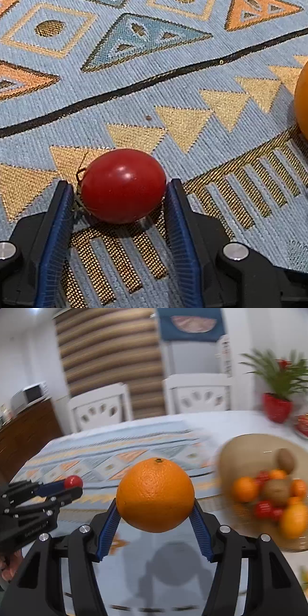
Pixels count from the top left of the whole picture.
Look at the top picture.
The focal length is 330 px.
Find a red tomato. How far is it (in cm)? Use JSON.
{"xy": [122, 186], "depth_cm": 10.9}
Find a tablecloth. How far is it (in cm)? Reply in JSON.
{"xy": [10, 66], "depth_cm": 17.6}
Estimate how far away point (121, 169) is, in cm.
11.2
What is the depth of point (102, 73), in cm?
17.5
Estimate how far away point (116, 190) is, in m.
0.109
